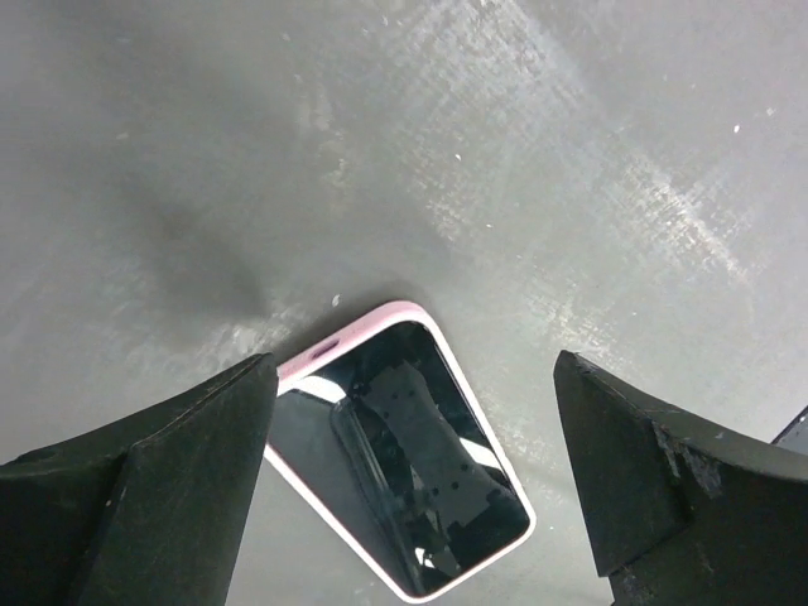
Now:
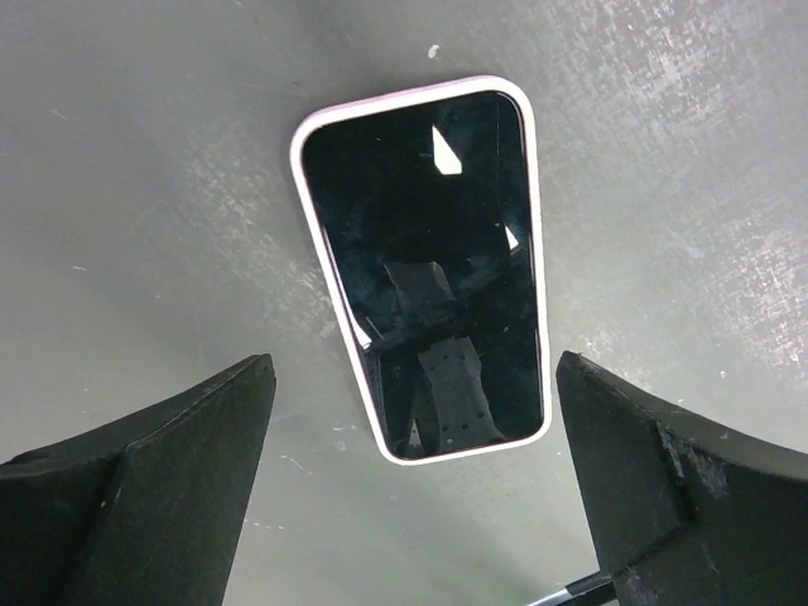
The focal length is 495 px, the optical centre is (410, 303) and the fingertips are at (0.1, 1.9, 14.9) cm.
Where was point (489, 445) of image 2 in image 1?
[491, 555]
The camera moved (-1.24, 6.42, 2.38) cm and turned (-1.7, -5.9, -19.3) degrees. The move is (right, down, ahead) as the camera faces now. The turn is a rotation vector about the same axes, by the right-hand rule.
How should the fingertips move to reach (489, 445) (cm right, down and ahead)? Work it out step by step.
Same point in image 1: (491, 555)
Lens distortion: small
With the camera's turn undone = (491, 555) rotated by (1.7, 5.9, 19.3) degrees = (456, 561)
Parallax in y = 561 - 445 = 116 px
Pixels from centre = 561 - 303 = 258 px
Depth = (focal length * move down - pixels from centre * move ahead) / parallax = (495 * 6.42 - 258 * 2.38) / 116 = (3177.9 - 614.04) / 116 = 2563.86 / 116 = 22.1 cm
Right of the camera = (x - centre x) * depth / focal length = (489 - 410) * 22.1 / 495 = 3.5 cm
Down from the camera = (y - centre y) * depth / focal length = (445 - 303) * 22.1 / 495 = 6.3 cm
From the fingertips = (right, down, depth) - fingertips = (3.5, 6.3, 22.1) - (0.1, 1.9, 14.9) = (3.4, 4.4, 7.2) cm
Is that point where the fingertips would close? no
